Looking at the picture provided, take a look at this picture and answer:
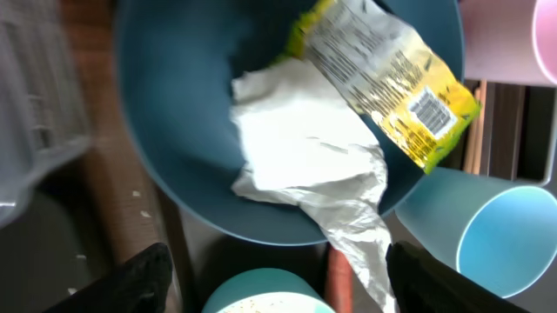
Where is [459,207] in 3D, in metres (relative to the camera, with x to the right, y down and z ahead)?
(0.108, 0.031, 0.170)

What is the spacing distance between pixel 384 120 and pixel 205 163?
0.391ft

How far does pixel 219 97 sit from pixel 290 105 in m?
0.061

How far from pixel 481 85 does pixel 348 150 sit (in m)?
0.145

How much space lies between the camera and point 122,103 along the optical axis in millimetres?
141

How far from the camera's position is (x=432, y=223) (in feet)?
0.611

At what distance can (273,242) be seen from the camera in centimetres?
17.6

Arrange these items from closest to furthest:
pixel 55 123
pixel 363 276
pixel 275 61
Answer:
pixel 55 123 → pixel 363 276 → pixel 275 61

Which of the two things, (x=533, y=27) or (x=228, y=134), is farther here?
(x=228, y=134)

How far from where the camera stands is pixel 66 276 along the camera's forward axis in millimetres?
204

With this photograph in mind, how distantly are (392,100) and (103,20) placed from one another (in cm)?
18.3

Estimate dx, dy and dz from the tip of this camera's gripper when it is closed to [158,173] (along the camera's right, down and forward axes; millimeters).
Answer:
(-65, -25, 58)

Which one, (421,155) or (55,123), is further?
(421,155)

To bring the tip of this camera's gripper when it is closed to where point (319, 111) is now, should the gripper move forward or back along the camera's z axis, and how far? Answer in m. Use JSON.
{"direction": "forward", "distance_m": 0.066}

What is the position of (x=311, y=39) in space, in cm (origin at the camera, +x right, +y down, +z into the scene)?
(1.8, -6.9, 16.6)

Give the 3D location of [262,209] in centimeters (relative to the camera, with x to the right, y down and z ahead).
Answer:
(-1.2, 3.6, 19.4)

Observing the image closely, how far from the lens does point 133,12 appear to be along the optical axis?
0.138m

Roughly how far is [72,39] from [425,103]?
0.714 feet

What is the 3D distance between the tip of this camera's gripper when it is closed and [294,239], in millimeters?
87

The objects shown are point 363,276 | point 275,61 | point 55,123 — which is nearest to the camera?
point 55,123

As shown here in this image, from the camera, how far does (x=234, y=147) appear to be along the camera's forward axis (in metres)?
0.205

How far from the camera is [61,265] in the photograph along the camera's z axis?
0.202 meters

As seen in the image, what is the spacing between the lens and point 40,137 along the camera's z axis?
0.407ft

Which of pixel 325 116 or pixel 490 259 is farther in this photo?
pixel 490 259

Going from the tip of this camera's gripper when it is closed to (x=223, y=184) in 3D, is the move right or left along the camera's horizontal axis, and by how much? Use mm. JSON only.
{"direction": "left", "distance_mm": 39}

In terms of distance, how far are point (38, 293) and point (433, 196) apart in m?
0.290

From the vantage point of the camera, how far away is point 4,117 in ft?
0.337
